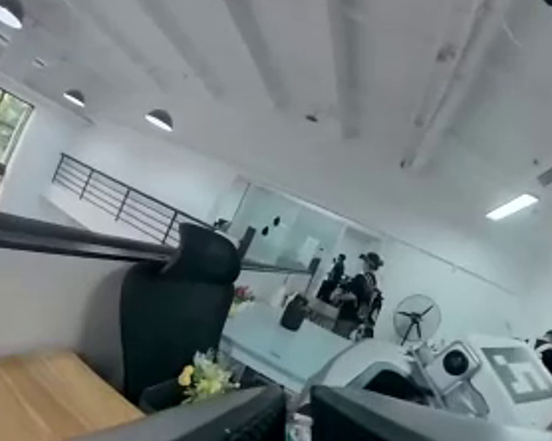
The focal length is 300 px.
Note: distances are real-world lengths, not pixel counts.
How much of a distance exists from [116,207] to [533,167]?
7.62 meters

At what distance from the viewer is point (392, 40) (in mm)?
2885

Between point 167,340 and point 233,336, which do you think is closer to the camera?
point 167,340

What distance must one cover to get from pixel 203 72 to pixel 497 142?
5168 mm

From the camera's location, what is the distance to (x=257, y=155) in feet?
19.61

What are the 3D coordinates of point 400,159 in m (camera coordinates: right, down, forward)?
(2.280, -1.153, 5.244)

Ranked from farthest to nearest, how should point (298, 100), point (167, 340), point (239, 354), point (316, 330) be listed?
point (298, 100) > point (316, 330) > point (239, 354) > point (167, 340)

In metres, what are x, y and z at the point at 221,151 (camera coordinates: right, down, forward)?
(-1.129, -1.417, 6.122)

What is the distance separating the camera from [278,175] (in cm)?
584.0

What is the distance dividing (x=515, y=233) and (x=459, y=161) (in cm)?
185.9

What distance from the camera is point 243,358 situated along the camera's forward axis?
120.0 cm

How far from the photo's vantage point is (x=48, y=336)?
603 millimetres

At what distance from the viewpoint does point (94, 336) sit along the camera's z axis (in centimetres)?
75.5

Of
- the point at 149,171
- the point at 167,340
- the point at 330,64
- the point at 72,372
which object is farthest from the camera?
the point at 149,171

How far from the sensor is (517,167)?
133.91 inches

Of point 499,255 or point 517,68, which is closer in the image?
point 517,68

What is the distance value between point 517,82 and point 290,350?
10.358 feet

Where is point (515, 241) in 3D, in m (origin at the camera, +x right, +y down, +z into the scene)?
(4.312, 0.316, 4.465)

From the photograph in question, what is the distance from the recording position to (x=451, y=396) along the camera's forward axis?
0.532 feet

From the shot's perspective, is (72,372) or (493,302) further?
(493,302)

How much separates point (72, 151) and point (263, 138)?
15.968 ft

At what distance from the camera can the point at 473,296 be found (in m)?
4.51

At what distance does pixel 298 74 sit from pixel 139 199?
4.14m
